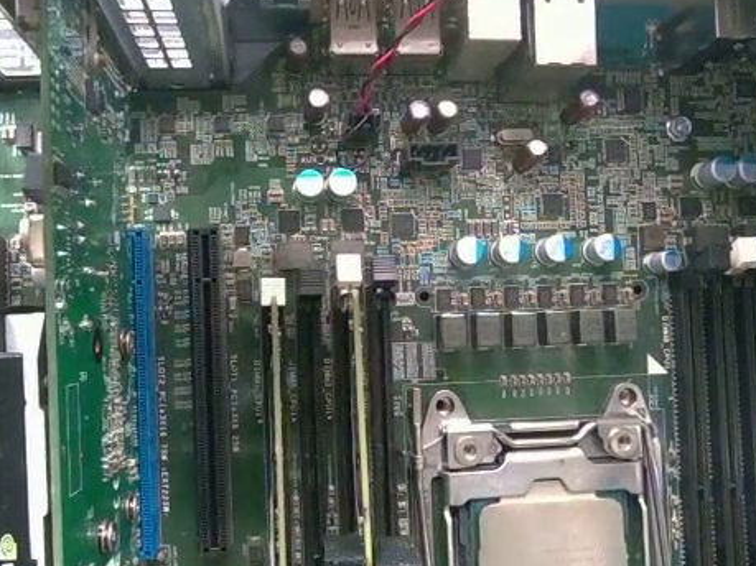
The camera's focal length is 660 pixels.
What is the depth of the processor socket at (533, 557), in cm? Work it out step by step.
Actual span ≈ 4.4 cm
Edge pixels: (478, 557), (626, 557)
Span in pixels = 626 - 478 = 148 px
Distance from the camera = focal length * actual span / span in pixels = 660 * 4.4 / 148 = 19.6 cm
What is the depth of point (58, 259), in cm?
11.8
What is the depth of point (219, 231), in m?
0.183
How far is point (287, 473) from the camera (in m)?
0.185
